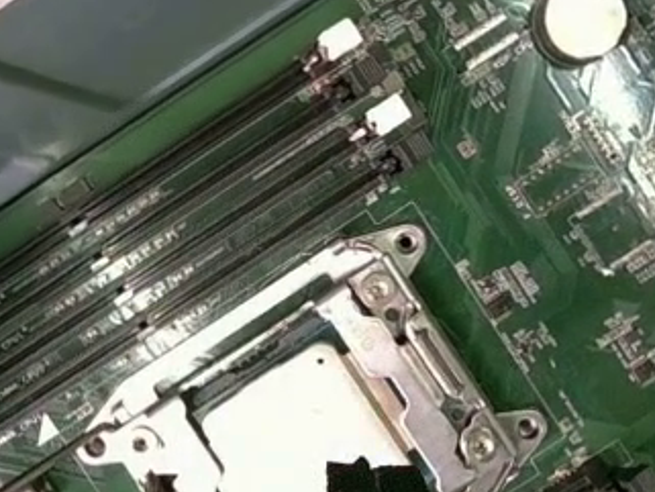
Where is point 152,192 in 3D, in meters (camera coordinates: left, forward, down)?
(0.044, 0.201, -0.013)

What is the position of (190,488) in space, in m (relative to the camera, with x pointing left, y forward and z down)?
(0.034, 0.202, 0.059)

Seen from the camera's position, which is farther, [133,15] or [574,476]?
[574,476]

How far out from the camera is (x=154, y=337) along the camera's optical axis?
0.205 m

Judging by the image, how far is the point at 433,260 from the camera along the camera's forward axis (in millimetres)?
204

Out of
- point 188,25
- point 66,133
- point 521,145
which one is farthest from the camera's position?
point 521,145

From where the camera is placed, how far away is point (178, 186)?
7.92 inches

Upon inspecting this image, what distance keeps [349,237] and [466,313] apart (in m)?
0.035

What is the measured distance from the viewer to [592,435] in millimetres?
208

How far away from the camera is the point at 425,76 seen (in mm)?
199

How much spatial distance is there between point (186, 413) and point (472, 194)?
0.291 feet

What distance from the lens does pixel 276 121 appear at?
19.8cm

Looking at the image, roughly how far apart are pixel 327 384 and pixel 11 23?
0.121m

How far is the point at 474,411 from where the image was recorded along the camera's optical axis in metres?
0.204

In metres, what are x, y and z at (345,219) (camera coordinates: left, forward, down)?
(-0.005, 0.203, -0.007)

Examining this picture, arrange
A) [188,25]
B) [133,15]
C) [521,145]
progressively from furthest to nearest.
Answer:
[521,145] > [188,25] > [133,15]

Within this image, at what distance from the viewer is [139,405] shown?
0.679 feet

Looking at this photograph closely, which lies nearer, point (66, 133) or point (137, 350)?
point (66, 133)

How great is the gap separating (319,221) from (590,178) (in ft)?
0.226

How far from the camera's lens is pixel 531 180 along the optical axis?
0.202 m

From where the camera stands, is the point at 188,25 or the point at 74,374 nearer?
the point at 188,25

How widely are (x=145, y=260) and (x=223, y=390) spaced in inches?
1.48

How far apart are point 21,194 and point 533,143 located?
13.0 cm
